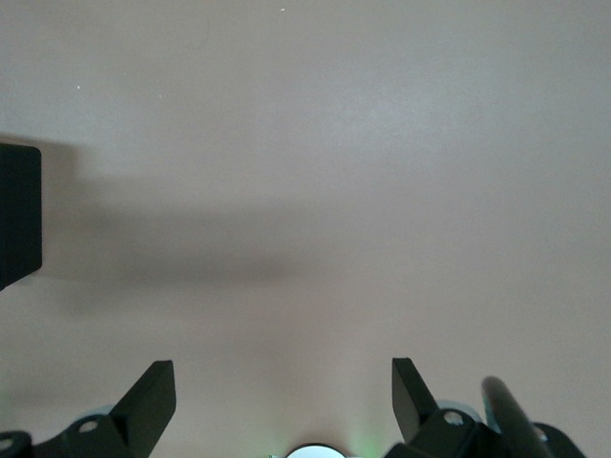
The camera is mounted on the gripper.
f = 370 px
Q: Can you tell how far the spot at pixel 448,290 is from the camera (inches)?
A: Its depth is about 25.8 in.
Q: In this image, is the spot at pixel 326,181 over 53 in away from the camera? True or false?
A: False
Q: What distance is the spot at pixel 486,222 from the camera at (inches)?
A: The spot at pixel 486,222 sits about 24.7 in away.
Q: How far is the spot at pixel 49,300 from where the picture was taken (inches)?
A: Roughly 27.4 in.
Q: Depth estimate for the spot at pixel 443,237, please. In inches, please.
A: 25.0 in from the camera.
